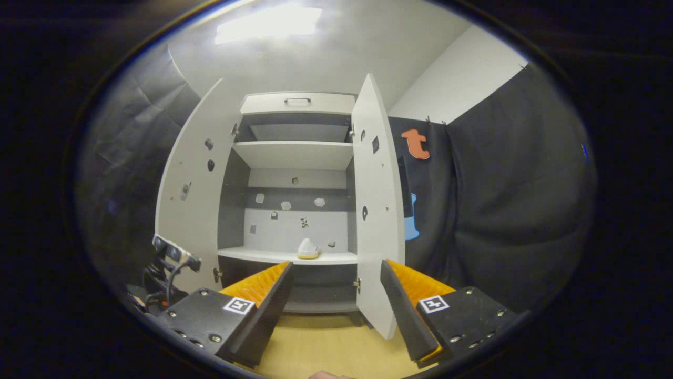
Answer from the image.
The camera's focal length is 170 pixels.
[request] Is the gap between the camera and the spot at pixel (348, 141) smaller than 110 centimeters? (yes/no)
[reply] yes
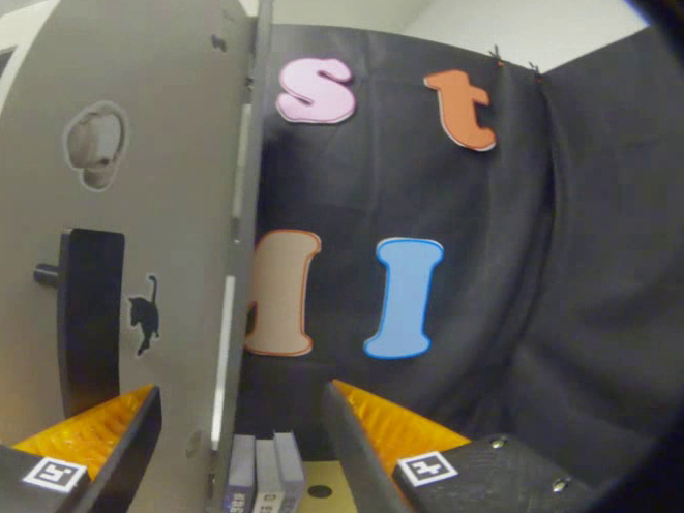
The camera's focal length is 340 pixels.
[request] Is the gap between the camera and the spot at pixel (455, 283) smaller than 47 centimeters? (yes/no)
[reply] no
